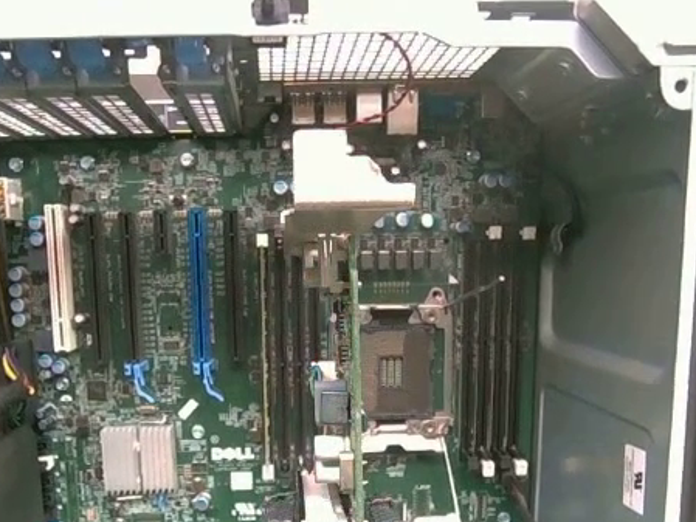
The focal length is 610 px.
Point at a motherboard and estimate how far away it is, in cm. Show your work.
Location: (188, 330)
Edges: (37, 372), (533, 330)
Size in the image = sqrt((533 - 37)^2 + (372 - 330)^2) = 498 px
Real size: about 30.5 cm
Depth = focal length * real size / size in the image = 610 * 30.5 / 498 = 37.4 cm
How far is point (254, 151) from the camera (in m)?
0.360
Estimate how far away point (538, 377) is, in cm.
38.0
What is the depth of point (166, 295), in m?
0.368
